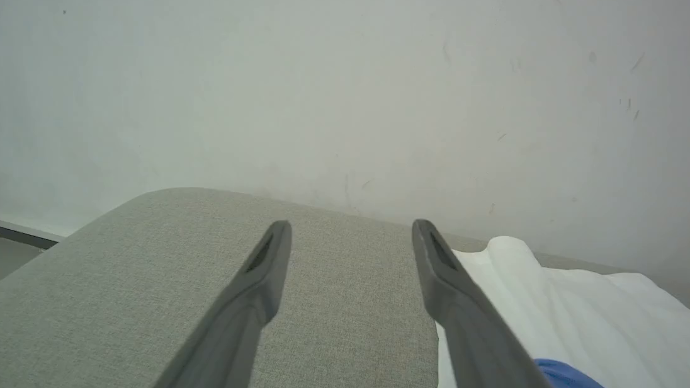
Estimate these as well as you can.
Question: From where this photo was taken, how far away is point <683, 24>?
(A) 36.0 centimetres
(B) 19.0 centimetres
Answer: (A) 36.0 centimetres

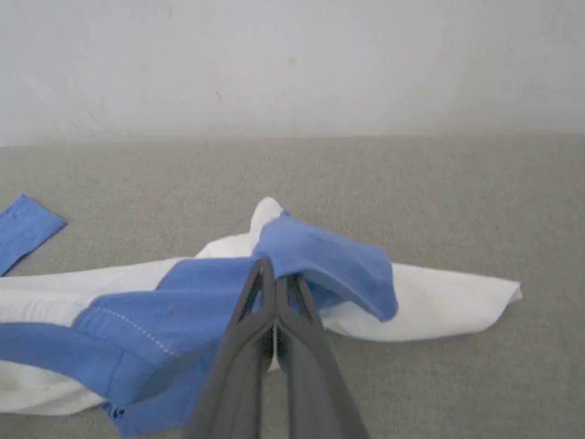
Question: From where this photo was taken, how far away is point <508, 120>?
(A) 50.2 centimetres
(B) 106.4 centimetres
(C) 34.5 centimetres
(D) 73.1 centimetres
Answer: (A) 50.2 centimetres

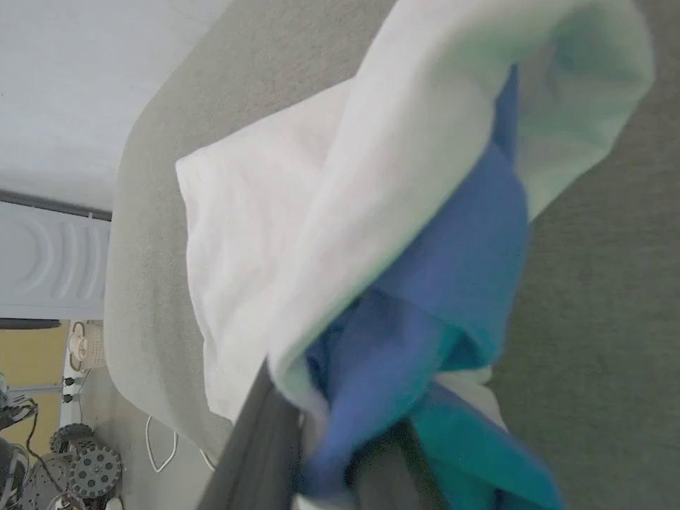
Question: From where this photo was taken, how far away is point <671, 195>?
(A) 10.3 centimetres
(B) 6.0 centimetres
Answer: (A) 10.3 centimetres

